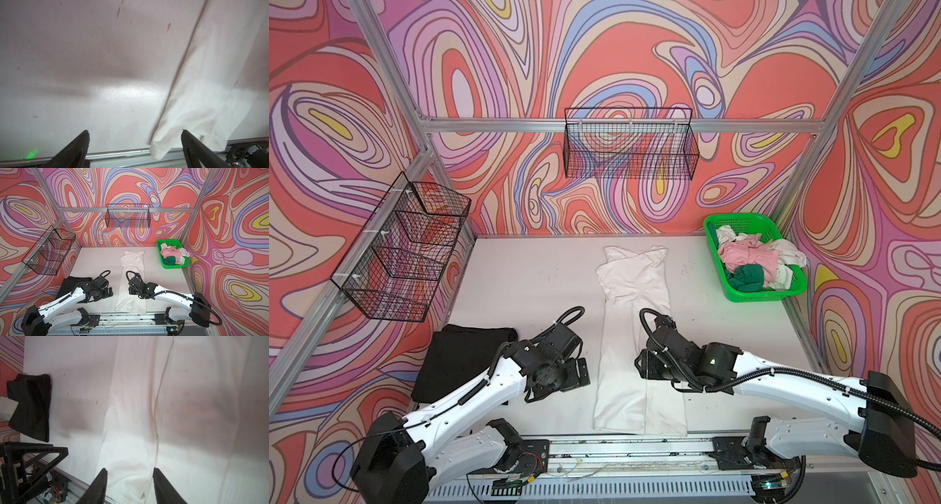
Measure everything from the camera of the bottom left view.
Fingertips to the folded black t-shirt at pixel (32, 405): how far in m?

0.410 m

